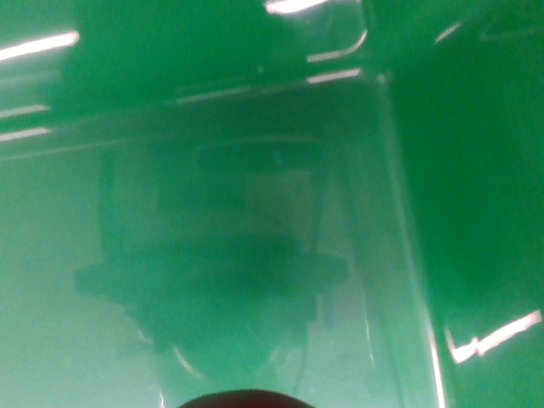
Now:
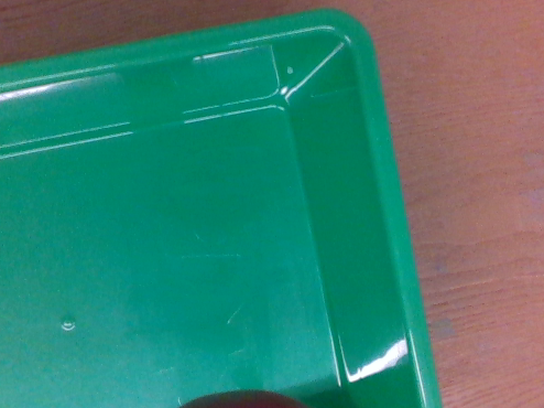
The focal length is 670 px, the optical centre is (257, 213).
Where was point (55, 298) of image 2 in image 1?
out of view
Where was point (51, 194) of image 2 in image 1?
out of view
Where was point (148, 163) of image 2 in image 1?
[94, 192]
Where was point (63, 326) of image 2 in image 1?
out of view
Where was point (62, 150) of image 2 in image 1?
out of view
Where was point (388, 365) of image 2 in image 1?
out of view
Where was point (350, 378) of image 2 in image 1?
out of view
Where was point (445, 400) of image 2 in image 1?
out of view
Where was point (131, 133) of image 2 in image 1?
[58, 129]
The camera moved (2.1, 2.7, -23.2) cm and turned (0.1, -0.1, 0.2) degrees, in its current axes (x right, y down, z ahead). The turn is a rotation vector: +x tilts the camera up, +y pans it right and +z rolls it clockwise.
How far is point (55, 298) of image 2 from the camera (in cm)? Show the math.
Same point in image 1: out of view, so can't triangulate
Depth: about 44.6 cm
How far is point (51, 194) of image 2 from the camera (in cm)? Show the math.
Same point in image 1: out of view, so can't triangulate
Depth: about 44.1 cm
